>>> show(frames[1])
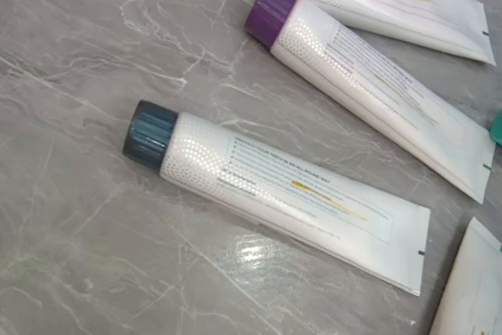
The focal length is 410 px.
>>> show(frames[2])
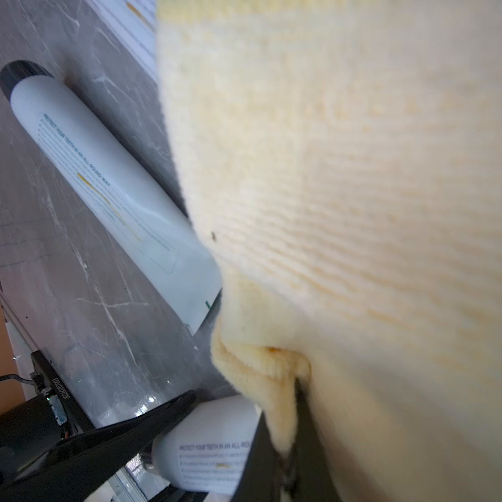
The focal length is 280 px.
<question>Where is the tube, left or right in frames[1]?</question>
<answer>Right.</answer>
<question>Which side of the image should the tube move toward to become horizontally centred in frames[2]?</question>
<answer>Right.</answer>
